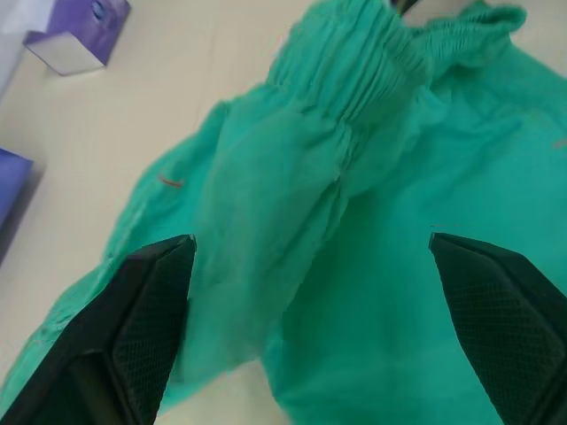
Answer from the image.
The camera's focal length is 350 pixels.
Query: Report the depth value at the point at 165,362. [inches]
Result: Somewhere near 3.0 inches.
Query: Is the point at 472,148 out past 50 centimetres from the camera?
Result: No
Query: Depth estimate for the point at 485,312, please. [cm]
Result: Around 7.6 centimetres.
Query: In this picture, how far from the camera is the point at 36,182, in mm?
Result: It's roughly 409 millimetres from the lens.
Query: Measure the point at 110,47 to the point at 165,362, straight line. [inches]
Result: 20.0 inches or so.
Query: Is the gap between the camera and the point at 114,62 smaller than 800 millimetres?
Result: Yes
